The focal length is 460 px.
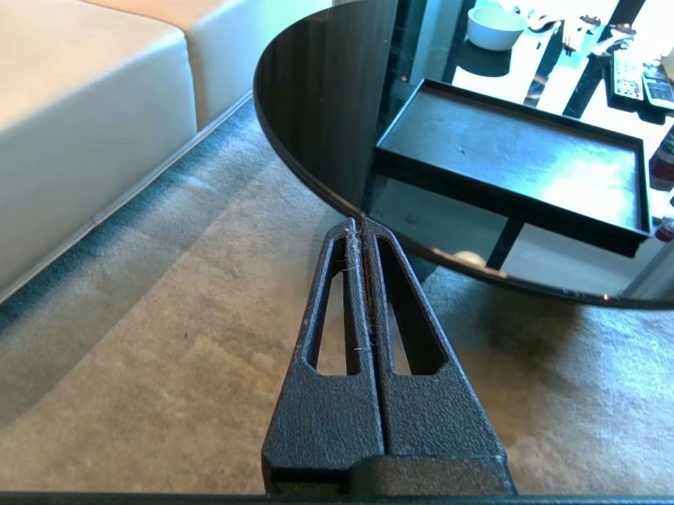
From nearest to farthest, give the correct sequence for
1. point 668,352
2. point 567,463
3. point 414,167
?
point 414,167 < point 567,463 < point 668,352

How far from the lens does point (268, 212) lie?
1.194 meters

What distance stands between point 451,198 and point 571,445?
1.816 feet

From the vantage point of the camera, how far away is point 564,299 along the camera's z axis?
19.67 inches

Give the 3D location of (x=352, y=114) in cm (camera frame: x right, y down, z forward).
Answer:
(2.2, -21.4, 72.2)

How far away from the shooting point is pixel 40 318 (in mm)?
917

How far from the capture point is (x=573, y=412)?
2.900ft

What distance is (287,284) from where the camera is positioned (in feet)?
3.403

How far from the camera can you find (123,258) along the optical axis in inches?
41.28

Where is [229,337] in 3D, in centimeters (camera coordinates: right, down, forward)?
(-21.8, 17.5, 92.3)

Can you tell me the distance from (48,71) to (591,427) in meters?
1.164

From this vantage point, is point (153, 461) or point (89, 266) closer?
point (153, 461)

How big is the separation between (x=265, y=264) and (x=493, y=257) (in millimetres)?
641

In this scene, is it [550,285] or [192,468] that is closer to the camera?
[550,285]

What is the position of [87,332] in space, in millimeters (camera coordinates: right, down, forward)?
(-504, 163, 902)

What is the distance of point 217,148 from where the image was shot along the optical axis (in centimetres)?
136.1

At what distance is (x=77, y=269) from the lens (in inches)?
39.83

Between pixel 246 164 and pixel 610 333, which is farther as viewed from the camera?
pixel 246 164

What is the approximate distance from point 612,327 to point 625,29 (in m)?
0.667

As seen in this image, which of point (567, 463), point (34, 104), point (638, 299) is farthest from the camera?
point (567, 463)

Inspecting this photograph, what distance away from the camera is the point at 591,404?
0.898 metres

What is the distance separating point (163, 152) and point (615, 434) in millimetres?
1106

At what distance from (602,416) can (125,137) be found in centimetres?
108.6
